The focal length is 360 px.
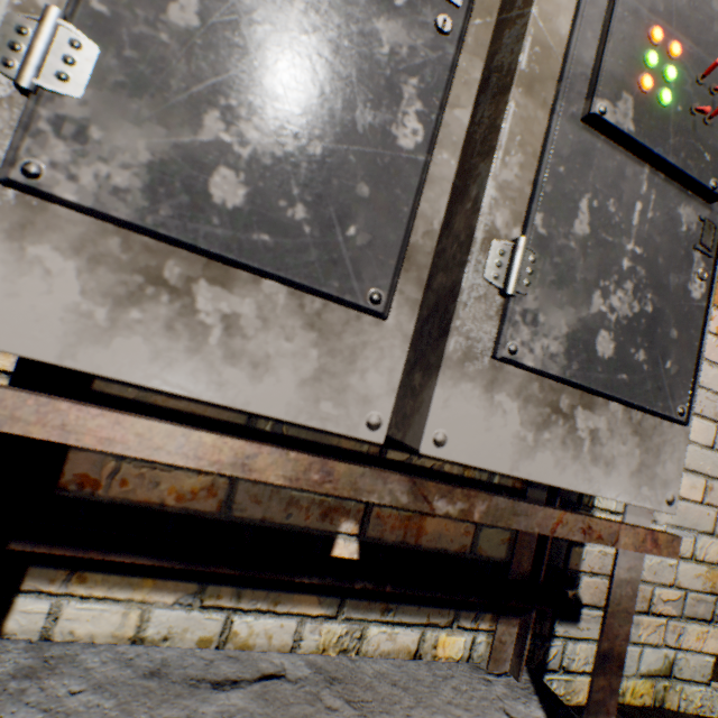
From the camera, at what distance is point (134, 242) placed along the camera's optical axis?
0.43 m

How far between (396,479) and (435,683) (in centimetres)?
61

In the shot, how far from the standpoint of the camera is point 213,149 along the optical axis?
0.45 metres

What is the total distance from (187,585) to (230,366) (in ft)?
1.80

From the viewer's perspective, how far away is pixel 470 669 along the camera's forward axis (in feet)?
2.86

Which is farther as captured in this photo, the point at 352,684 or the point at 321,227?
the point at 352,684

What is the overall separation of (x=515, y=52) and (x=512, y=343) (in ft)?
1.71

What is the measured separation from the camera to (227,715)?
592 mm

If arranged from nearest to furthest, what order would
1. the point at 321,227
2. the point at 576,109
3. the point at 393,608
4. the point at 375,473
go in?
the point at 321,227, the point at 375,473, the point at 576,109, the point at 393,608

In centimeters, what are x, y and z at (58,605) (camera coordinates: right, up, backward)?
(-55, -45, -66)

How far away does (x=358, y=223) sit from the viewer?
0.50m

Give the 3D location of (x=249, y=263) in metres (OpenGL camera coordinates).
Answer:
(-0.14, 0.12, -0.46)

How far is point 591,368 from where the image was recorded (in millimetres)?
631

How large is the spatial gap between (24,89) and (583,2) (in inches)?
34.3

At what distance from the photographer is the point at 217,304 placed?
1.51 ft

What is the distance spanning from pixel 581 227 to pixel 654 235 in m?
0.18

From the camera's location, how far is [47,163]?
0.39 metres

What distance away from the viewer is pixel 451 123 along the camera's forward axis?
57 centimetres

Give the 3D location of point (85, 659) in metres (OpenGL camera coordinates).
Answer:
(-0.47, -0.52, -0.62)

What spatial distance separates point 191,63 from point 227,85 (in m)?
0.05

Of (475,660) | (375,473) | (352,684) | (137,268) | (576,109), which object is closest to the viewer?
(137,268)

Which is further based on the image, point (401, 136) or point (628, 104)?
point (628, 104)

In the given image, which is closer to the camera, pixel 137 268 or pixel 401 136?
pixel 137 268
